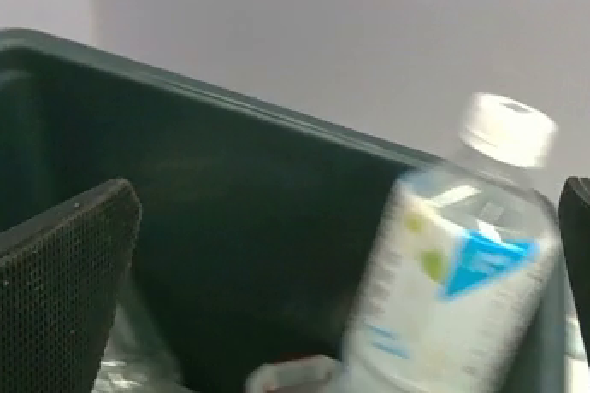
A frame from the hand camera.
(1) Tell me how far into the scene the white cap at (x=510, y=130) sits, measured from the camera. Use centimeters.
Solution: 26.8 cm
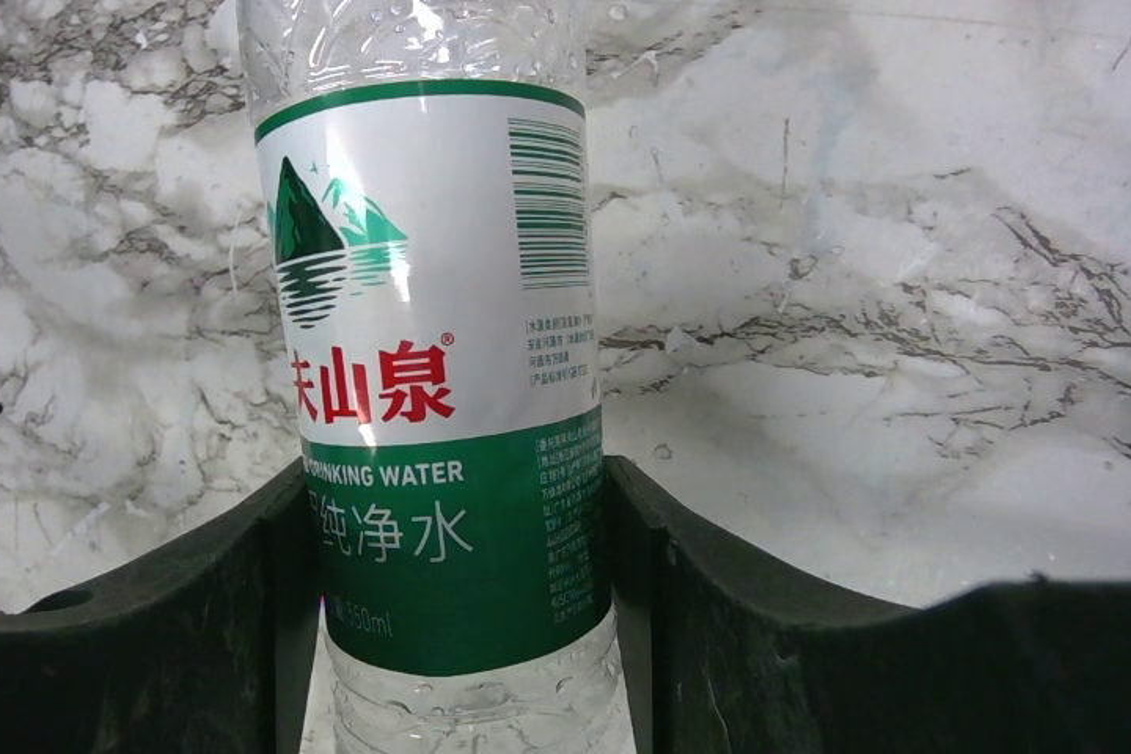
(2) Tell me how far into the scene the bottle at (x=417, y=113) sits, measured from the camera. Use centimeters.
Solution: 9.9 cm
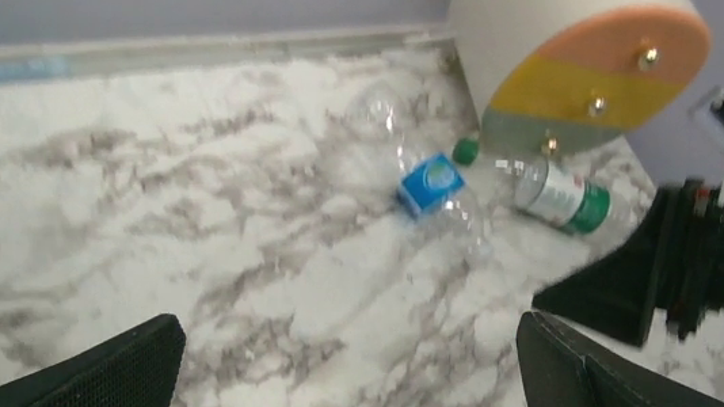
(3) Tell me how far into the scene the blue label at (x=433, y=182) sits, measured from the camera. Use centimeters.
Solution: 59.9 cm
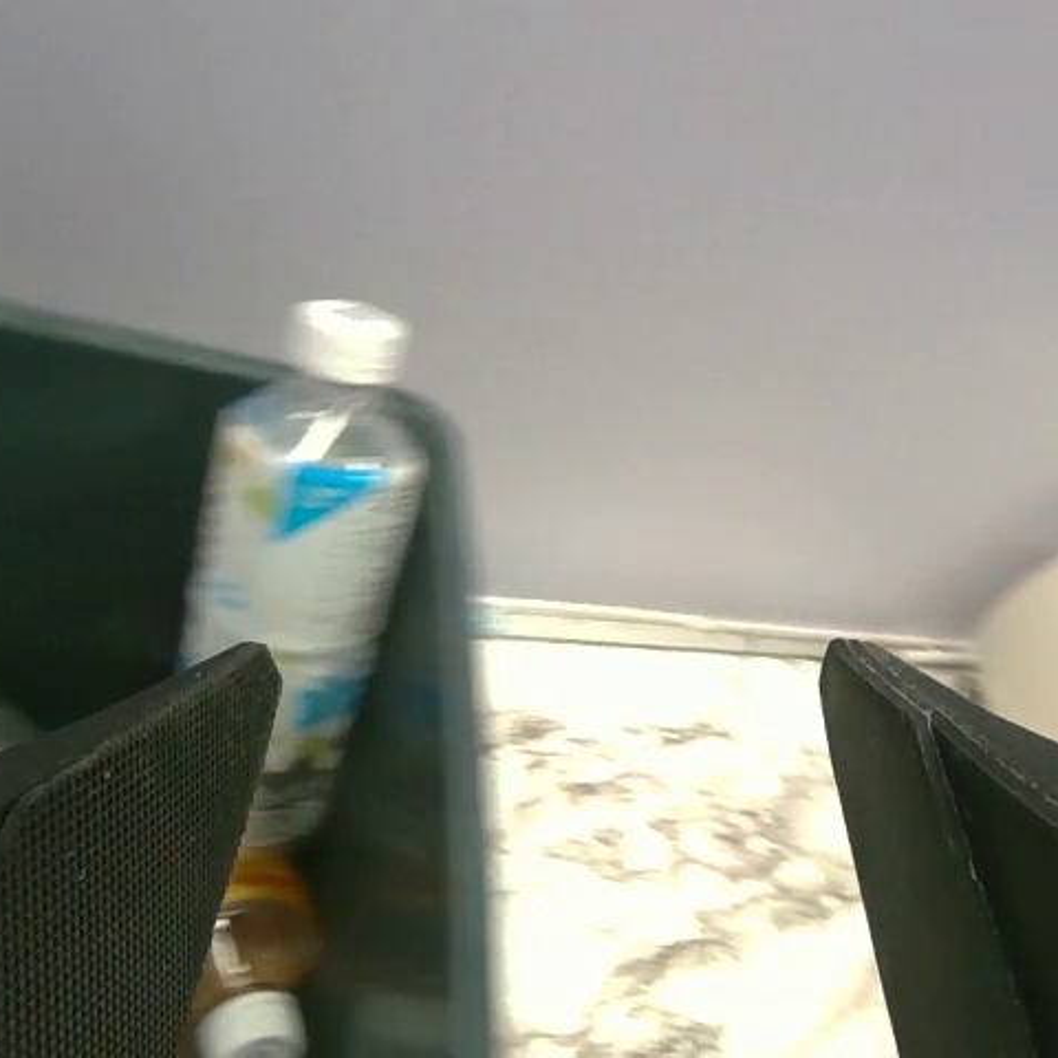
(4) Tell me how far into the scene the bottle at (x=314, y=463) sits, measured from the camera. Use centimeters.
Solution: 28.5 cm
